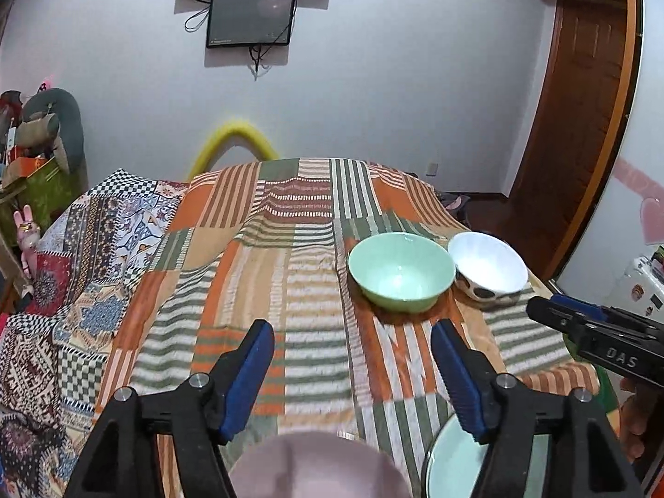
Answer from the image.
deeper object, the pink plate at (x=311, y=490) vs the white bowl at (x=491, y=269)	white bowl
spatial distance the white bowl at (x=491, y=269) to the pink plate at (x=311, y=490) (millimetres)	425
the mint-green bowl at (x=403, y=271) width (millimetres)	139
